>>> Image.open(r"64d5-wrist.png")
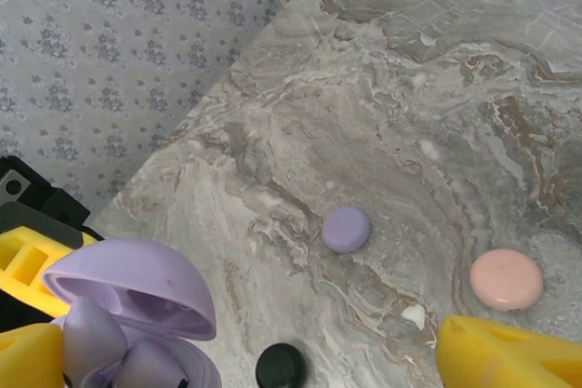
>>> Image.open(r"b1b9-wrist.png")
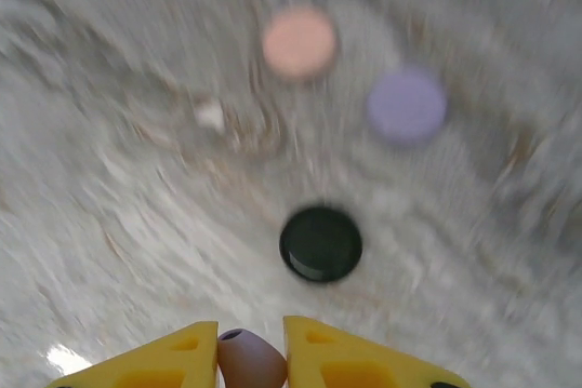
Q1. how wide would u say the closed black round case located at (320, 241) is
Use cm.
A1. 4.7 centimetres.

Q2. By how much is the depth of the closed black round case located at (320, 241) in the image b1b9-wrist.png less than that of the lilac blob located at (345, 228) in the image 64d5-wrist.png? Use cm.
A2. 18.1 centimetres.

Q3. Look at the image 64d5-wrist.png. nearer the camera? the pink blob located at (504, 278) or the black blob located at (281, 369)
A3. The pink blob.

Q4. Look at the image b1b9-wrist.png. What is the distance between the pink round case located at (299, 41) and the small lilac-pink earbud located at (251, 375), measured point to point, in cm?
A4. 23.9 centimetres.

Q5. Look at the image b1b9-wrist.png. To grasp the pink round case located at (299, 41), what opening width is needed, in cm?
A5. 4.9 centimetres.

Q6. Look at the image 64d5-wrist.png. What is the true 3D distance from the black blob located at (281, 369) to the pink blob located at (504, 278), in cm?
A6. 20.2 centimetres.

